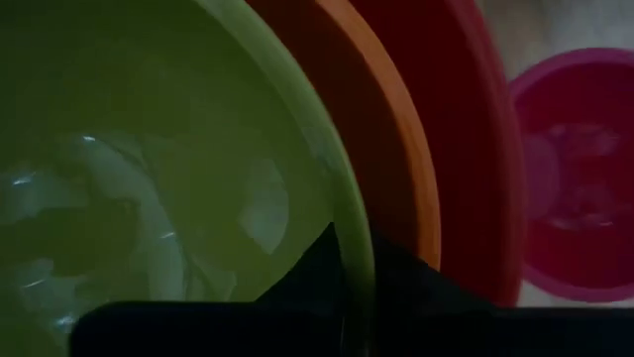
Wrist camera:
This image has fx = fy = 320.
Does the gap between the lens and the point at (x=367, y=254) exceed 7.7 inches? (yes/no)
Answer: no
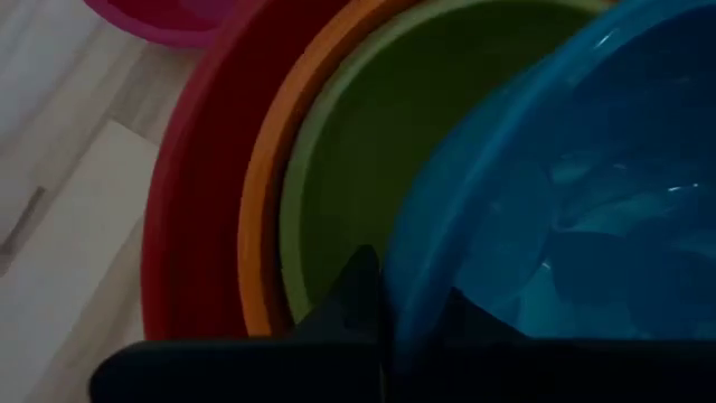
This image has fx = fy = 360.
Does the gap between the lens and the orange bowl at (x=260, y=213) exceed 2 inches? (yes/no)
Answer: yes
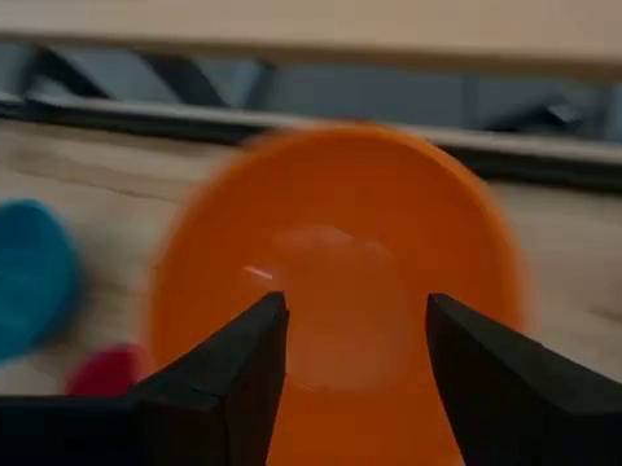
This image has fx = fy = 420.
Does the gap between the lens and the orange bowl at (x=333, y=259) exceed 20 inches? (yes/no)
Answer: no
